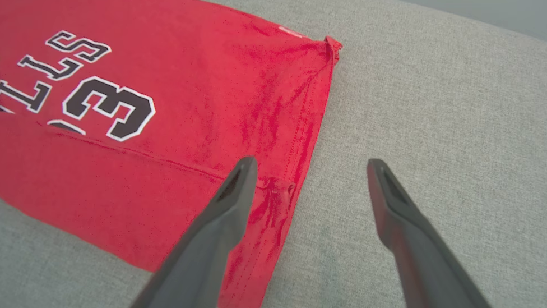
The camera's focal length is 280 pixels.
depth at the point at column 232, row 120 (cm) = 23.2
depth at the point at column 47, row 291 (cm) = 20.8
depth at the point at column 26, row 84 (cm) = 26.5
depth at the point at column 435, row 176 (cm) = 21.2
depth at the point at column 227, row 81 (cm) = 24.8
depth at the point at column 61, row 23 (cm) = 29.5
